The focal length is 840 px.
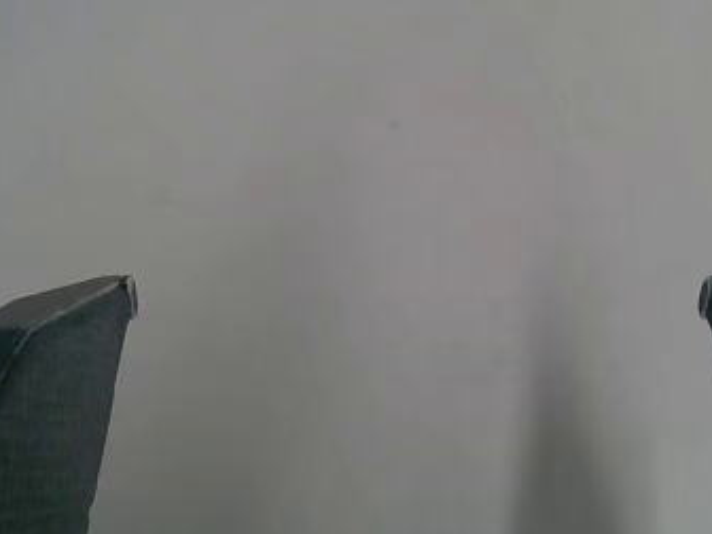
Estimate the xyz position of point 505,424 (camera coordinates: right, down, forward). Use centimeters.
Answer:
(2.3, 2.4, 13.0)

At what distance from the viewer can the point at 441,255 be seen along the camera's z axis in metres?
0.148

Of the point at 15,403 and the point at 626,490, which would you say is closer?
the point at 15,403

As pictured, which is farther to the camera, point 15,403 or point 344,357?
point 344,357

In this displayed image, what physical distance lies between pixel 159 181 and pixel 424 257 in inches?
1.97

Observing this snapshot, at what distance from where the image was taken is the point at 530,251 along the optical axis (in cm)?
15.0

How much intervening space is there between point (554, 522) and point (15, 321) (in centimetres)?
8.1

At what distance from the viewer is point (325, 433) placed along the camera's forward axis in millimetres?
127

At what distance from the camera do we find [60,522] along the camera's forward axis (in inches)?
3.03

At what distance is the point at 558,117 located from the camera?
170mm

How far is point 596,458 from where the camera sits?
0.415 feet

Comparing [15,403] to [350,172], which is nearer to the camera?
[15,403]

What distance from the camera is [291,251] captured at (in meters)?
0.147

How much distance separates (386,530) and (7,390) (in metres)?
0.066

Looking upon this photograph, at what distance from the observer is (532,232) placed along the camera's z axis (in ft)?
0.501

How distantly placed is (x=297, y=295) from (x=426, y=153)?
0.041 meters

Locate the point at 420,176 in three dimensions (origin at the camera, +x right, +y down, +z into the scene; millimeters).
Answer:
(12, -17, 159)

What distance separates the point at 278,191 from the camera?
15.4 centimetres

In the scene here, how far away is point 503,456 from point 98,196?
3.27 inches

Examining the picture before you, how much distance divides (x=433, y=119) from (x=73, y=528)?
11.1cm

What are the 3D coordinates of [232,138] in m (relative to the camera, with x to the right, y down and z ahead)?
(-0.024, -0.025, 0.161)
